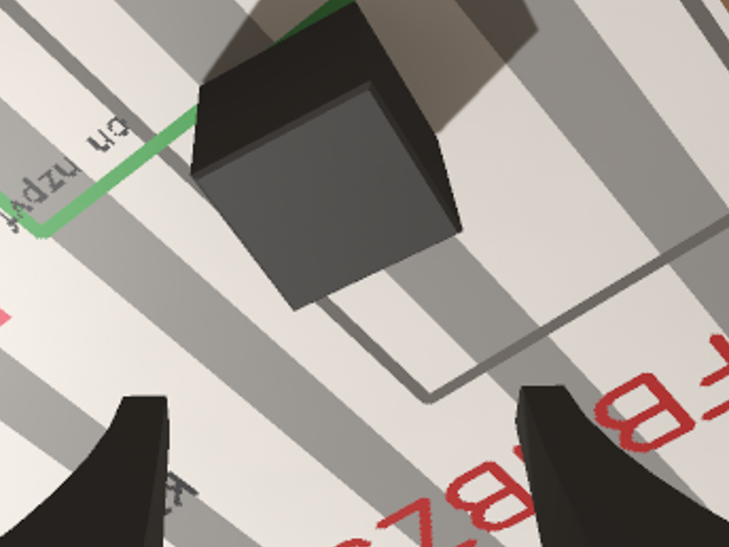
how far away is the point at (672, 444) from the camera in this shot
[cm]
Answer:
28.0 centimetres
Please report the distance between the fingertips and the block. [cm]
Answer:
5.2 centimetres
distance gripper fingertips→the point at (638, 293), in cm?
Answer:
12.7 centimetres
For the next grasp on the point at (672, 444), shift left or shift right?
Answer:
right
